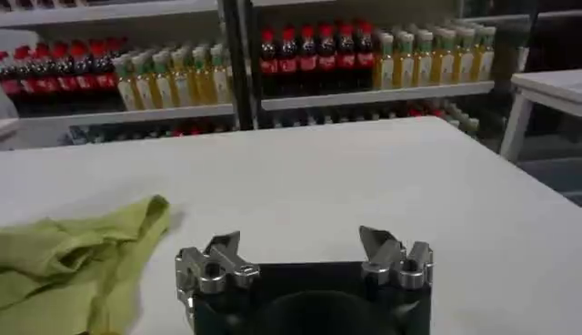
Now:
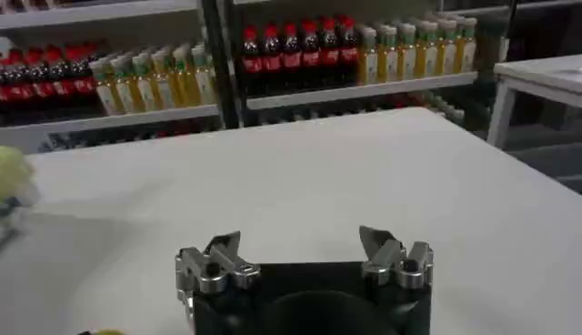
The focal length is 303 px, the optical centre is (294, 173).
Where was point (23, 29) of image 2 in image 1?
[51, 25]
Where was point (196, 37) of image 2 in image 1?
[216, 37]
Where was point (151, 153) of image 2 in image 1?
[169, 151]
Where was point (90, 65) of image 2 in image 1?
[112, 61]
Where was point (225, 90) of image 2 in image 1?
[241, 90]
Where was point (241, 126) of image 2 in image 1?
[255, 126]
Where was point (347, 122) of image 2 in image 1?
[359, 128]
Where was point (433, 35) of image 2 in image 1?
[450, 42]
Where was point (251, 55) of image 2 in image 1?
[268, 57]
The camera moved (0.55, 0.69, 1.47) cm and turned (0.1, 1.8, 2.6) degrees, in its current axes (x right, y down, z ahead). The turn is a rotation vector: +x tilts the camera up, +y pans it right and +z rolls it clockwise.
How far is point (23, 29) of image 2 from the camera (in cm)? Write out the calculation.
In image 1: (51, 25)
Lens distortion: small
With the camera's turn undone = (51, 25) rotated by (-0.1, -1.8, -2.6) degrees = (28, 33)
Parallax in x = 28 - 23 = 5 px, too small to triangulate
Depth by eye ≈ 124.0 cm
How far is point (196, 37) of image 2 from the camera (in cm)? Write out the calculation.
In image 1: (216, 37)
Lens distortion: small
With the camera's turn undone = (216, 37) rotated by (-0.1, -1.8, -2.6) degrees = (200, 40)
Parallax in x = 200 - 196 = 4 px, too small to triangulate
Depth by eye ≈ 129.7 cm
